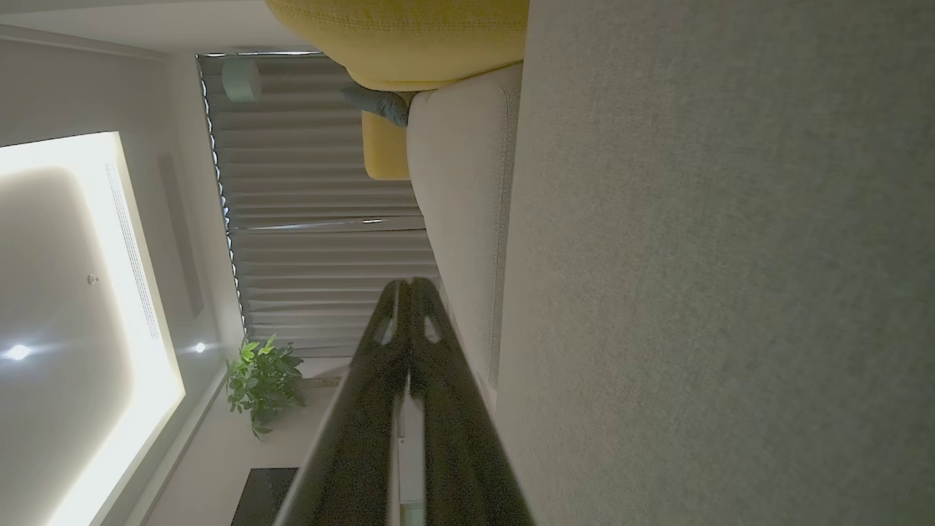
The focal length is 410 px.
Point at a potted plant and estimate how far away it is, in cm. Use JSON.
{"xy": [266, 377], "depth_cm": 366.3}
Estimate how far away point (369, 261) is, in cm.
411.5
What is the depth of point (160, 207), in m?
3.433
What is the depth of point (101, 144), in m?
2.688
